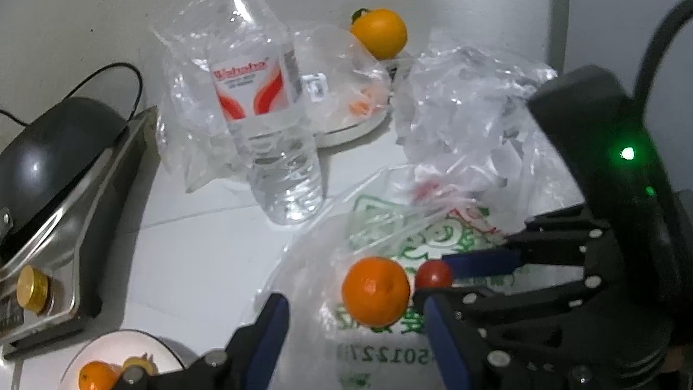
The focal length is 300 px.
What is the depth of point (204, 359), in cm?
7.4
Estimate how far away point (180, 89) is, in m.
0.252
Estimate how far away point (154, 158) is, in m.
0.432
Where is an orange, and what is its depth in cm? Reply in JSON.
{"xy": [376, 288], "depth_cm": 16.9}
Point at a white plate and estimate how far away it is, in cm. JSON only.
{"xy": [112, 348], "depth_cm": 16.1}
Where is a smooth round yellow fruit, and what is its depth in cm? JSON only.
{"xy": [379, 30], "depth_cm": 39.5}
